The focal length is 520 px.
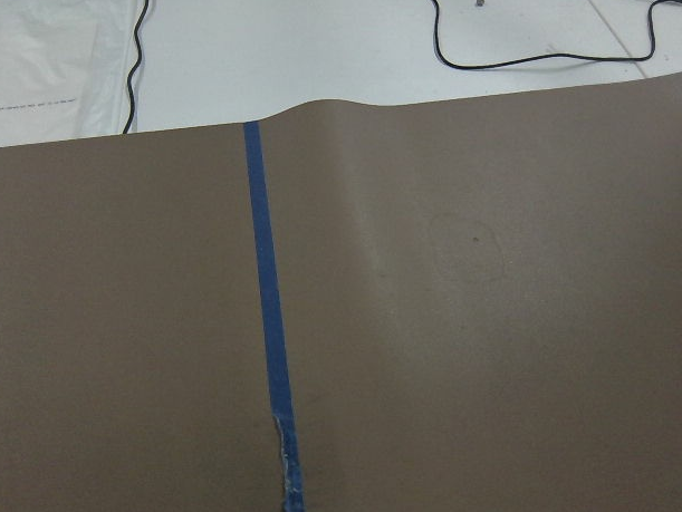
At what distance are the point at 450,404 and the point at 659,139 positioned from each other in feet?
0.787

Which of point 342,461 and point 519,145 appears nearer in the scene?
point 342,461

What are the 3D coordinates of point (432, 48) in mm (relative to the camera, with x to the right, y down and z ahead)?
(98, -223, 558)

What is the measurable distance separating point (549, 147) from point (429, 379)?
0.184 m

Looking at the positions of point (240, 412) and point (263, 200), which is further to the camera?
point (263, 200)

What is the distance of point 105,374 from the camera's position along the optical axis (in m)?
0.254

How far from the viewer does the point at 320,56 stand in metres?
0.547

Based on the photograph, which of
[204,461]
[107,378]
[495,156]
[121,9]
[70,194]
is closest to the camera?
[204,461]

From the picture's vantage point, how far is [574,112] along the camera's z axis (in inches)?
14.15

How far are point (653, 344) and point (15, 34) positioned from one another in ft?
2.148

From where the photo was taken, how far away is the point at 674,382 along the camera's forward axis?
256 mm

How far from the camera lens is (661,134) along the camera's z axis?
0.349 meters

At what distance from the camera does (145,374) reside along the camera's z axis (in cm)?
25.4

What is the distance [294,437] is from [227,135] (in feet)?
0.659

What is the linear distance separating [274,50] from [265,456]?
443 mm

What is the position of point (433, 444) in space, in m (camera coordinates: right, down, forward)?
(0.042, 0.087, 0.237)

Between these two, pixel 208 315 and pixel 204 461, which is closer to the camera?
pixel 204 461

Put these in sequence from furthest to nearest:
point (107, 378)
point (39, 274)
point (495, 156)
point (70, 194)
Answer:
point (495, 156) > point (70, 194) > point (39, 274) > point (107, 378)

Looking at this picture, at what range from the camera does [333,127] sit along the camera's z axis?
1.129 ft

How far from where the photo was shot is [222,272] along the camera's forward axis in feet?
0.936

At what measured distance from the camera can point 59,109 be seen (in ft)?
1.630

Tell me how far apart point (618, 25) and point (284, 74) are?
0.386 meters

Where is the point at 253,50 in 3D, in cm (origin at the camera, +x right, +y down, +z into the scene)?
(-9.2, -21.7, 54.9)
